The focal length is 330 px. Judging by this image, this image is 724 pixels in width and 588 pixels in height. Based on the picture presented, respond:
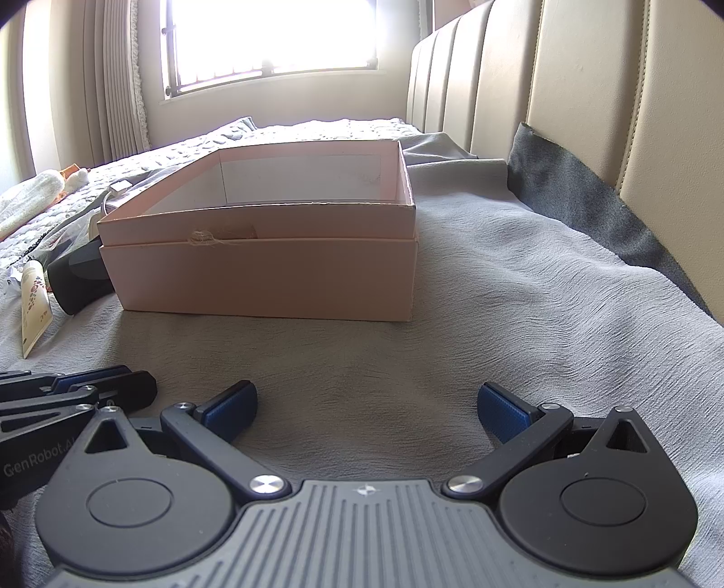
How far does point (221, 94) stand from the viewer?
5.646 ft

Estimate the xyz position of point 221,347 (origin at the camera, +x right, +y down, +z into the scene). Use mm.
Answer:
(-80, 24, 173)

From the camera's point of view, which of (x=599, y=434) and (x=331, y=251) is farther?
(x=331, y=251)

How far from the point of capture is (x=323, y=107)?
6.064 feet

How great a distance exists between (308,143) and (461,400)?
284 millimetres

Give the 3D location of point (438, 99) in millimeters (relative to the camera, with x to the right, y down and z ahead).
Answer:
(174, -497, 698)

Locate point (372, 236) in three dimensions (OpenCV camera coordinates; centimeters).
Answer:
(0.3, -3.3, 16.3)

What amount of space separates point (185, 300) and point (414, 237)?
0.141 m

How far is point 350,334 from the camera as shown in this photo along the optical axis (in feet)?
0.600

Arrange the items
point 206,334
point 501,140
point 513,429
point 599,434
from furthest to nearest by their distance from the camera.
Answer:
point 501,140 > point 206,334 > point 513,429 > point 599,434

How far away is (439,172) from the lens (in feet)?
1.223

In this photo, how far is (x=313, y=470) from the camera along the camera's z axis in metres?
0.118

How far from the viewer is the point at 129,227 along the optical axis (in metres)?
0.161

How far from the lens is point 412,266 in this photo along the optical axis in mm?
171

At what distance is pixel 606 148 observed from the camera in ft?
0.702

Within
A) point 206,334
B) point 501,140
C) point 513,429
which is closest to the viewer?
point 513,429

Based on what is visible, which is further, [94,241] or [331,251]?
[94,241]

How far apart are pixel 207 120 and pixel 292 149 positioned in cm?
206.5

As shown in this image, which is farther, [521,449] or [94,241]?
[94,241]

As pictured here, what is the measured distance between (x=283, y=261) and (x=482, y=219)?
8.09 inches

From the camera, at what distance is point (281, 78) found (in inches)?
67.63

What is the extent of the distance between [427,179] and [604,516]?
378 millimetres

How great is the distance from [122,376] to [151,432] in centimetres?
8.0
